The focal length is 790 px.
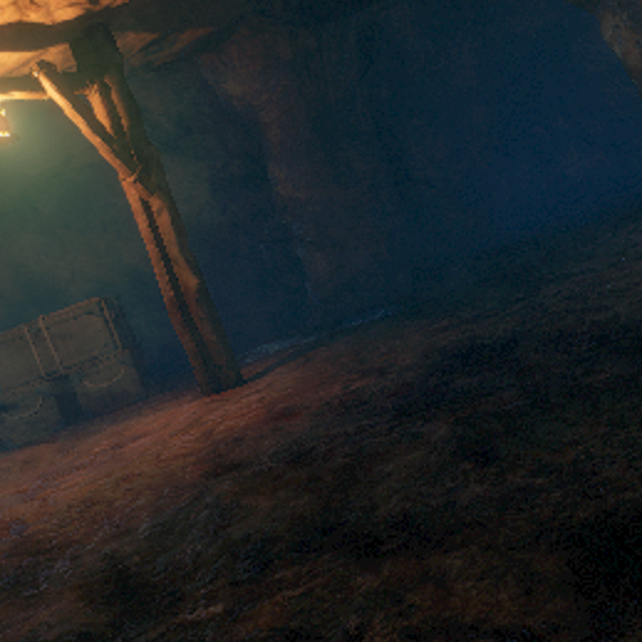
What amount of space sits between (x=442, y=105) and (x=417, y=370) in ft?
36.0

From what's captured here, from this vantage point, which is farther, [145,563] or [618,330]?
[618,330]

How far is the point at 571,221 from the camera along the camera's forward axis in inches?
578

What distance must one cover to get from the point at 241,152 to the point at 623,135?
9.70 metres

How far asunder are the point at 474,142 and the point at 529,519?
1584 cm

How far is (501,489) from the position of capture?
11.5 feet

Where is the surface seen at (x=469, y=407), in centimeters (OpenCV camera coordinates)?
(96, 55, 502)

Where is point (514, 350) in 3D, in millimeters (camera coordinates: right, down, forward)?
(1585, 239, 6376)

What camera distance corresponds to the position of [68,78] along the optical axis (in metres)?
9.33

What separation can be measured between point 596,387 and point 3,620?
11.4 ft

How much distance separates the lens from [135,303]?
16335 millimetres

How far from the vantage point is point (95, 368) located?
12.4m

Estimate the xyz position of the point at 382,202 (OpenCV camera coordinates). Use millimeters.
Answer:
(1142, -2133, 14118)

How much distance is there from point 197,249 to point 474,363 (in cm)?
1019

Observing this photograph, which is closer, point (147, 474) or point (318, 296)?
point (147, 474)

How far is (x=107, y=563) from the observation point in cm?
467

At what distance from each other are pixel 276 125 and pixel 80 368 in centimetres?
500

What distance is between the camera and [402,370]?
23.9ft

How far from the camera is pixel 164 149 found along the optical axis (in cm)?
1501

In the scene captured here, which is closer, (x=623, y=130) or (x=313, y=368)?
(x=313, y=368)

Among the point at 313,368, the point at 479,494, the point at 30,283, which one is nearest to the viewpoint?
the point at 479,494

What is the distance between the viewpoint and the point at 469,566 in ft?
9.72

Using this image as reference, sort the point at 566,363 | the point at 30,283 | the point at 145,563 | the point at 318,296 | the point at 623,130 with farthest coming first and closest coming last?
the point at 623,130 > the point at 30,283 > the point at 318,296 > the point at 566,363 > the point at 145,563
